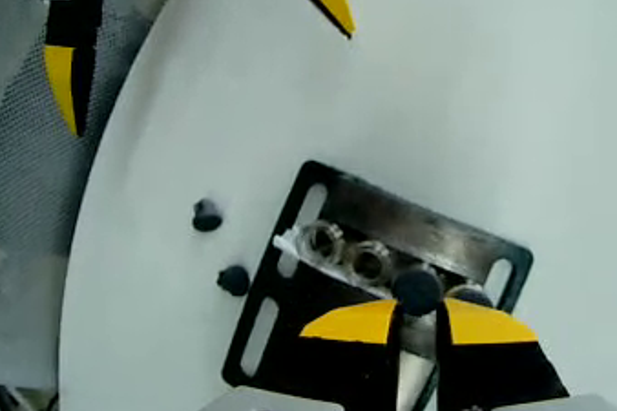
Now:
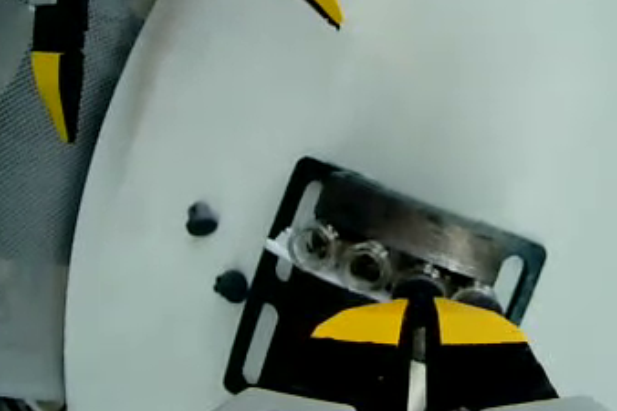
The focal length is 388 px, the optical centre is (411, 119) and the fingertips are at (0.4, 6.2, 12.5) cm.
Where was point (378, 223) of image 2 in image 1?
[380, 224]
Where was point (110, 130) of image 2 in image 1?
[115, 128]
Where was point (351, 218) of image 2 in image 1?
[355, 218]
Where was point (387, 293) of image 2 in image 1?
[387, 289]
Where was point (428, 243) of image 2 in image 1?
[425, 244]
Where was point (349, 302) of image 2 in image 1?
[347, 299]
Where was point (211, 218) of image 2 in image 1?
[217, 215]
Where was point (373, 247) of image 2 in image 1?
[375, 246]
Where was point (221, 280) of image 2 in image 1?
[224, 274]
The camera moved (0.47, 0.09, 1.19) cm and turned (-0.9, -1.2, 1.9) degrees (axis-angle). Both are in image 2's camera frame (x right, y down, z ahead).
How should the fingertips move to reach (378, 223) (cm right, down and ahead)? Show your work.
Same point in image 1: (380, 224)
Lens distortion: small
With the camera's turn undone = (380, 224) rotated by (0.9, 1.2, -1.9) degrees = (392, 218)
Shift in x = 392 - 378 = 14 px
Pixels from centre = 392 - 411 = -19 px
Depth = (focal length * move right - pixels from centre * move ahead) / shift = (388 * 0.47 - (-19) * 1.19) / 14 = (182.36 - (-22.61)) / 14 = 204.97 / 14 = 14.6 cm
Right of the camera = (x - centre x) * depth / focal length = (378 - 411) * 14.6 / 388 = -1.2 cm
Down from the camera = (y - centre y) * depth / focal length = (223 - 119) * 14.6 / 388 = 3.9 cm
From the fingertips = (right, down, depth) - fingertips = (-1.2, 3.9, 14.6) - (0.4, 6.2, 12.5) = (-1.6, -2.3, 2.1) cm
Would the fingertips close on that exact spot? no
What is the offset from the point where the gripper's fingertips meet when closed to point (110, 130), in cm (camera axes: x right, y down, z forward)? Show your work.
Same point in image 1: (115, 128)
Lens distortion: too large to triangulate
Depth ≈ 21.5 cm
Right of the camera ≈ -21.4 cm
Down from the camera ≈ 0.8 cm
From the fingertips = (right, down, depth) - fingertips = (-21.4, 0.8, 21.5) - (0.4, 6.2, 12.5) = (-21.8, -5.4, 9.0) cm
Would the fingertips close on that exact spot? no
